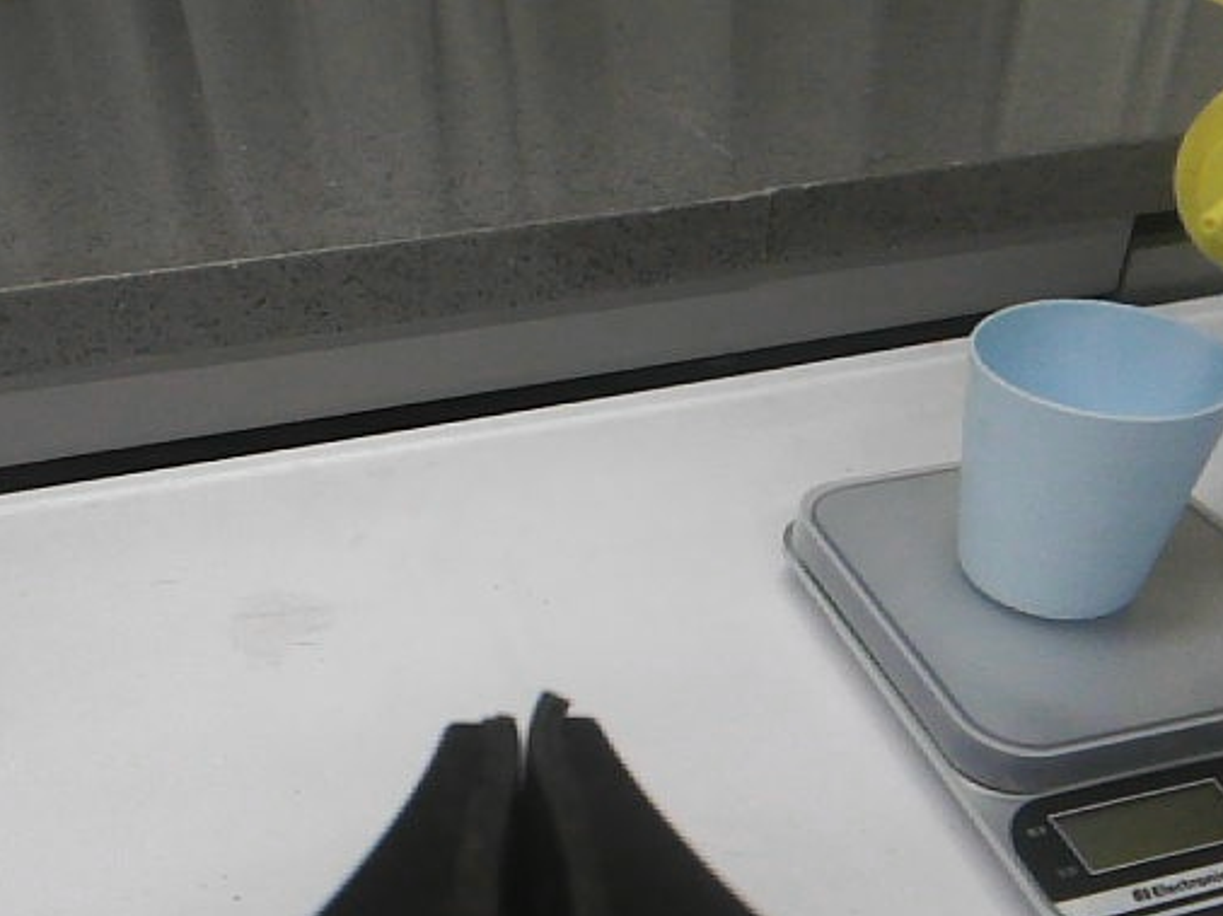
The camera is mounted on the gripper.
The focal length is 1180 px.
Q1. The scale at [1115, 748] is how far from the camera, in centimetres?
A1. approximately 35.0 cm

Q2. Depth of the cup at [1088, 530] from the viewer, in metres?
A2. approximately 0.362 m

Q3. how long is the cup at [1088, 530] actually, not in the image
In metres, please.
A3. approximately 0.102 m

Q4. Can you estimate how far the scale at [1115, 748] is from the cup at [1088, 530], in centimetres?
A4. approximately 6.5 cm

